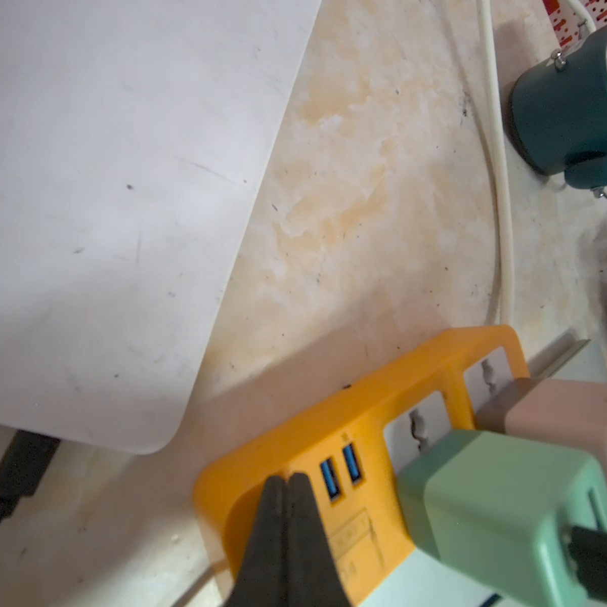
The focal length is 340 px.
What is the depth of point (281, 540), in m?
0.071
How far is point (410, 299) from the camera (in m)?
0.180
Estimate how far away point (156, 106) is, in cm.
11.4
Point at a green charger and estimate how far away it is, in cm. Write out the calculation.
Pixel: (496, 494)
Edges: (475, 579), (531, 440)
Span in the image = √((531 - 475)² + (579 - 440)²) = 150 px
Physical span ≈ 4.3 cm
Distance from the camera = focal length × physical span / span in the image = 340 × 4.3 / 150 = 9.7 cm
